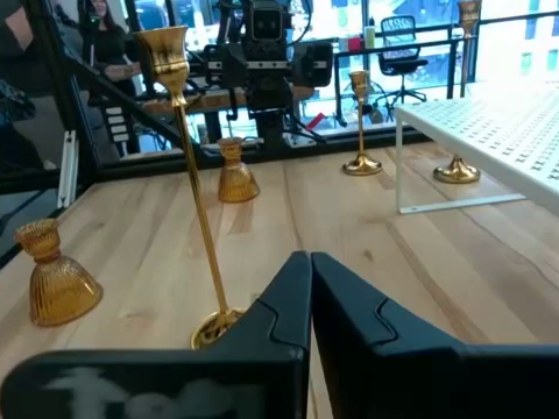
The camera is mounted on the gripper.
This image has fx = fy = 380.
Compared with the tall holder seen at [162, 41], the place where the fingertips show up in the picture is lower.
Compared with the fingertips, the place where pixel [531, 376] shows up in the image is lower.
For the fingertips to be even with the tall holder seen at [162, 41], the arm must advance 0.136 metres.
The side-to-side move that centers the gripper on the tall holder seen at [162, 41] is 0.078 metres left.
